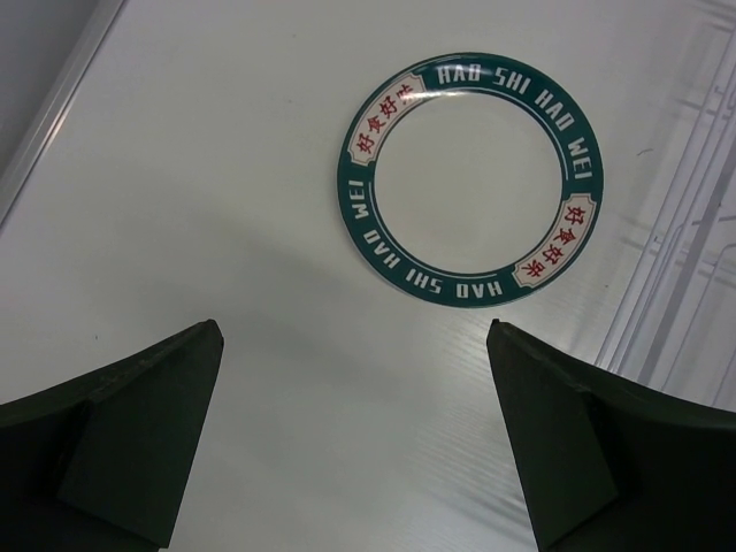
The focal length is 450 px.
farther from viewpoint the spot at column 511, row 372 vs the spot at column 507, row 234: The spot at column 507, row 234.
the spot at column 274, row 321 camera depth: 32.4 cm.
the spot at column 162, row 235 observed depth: 33.6 cm.
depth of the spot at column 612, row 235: 31.4 cm.
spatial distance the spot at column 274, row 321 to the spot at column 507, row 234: 17.7 cm.
